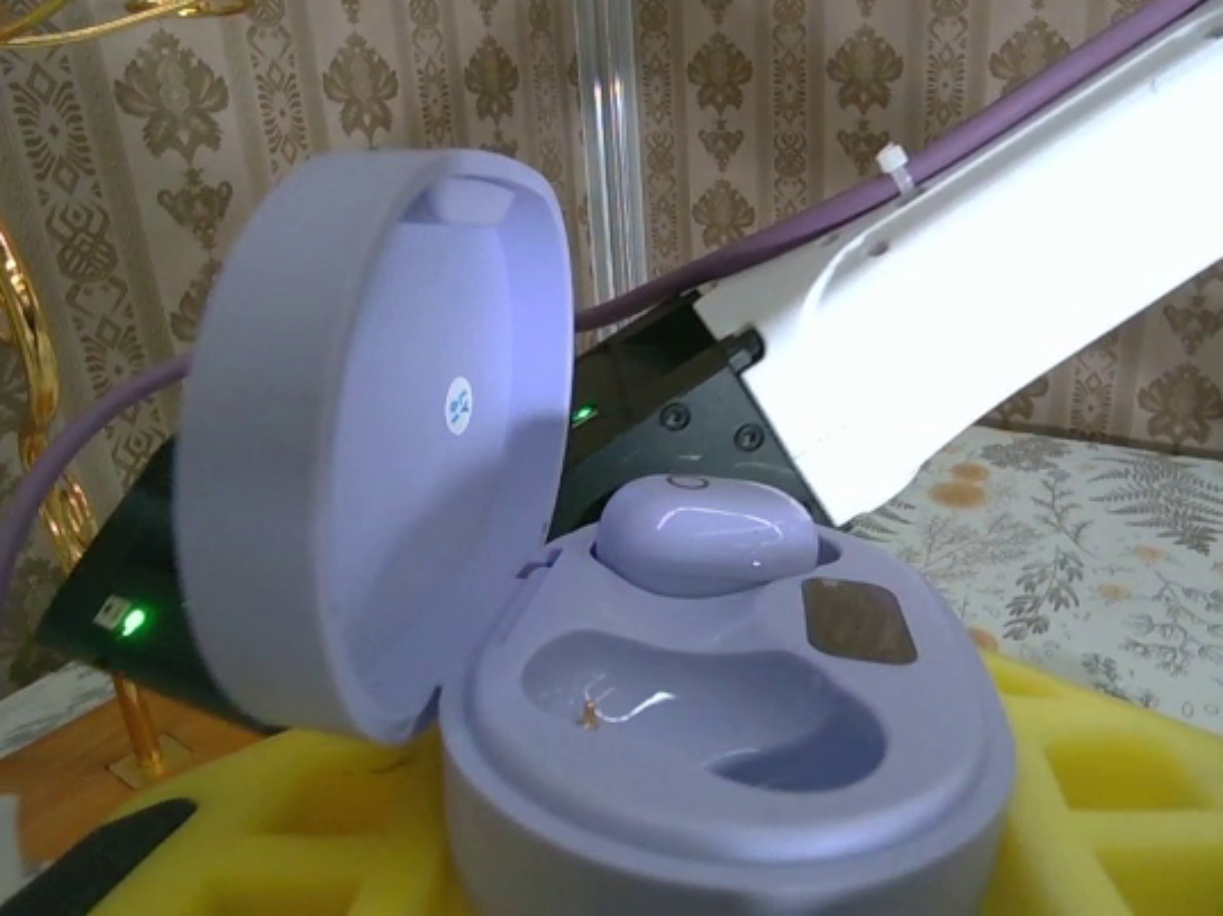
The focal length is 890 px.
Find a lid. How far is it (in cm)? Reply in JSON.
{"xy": [370, 459], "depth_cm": 6.8}
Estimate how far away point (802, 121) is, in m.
0.81
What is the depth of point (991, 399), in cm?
21.2
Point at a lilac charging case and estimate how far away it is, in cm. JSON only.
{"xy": [784, 746], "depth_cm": 6.3}
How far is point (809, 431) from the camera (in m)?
0.20
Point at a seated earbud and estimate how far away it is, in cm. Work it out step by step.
Location: (677, 534)
Endpoints: (597, 536), (816, 536)
Apparent size = 816 - 597 = 219 px
Real size ≈ 2.1 cm
Depth = focal length * real size / apparent size = 890 * 2.1 / 219 = 8.5 cm
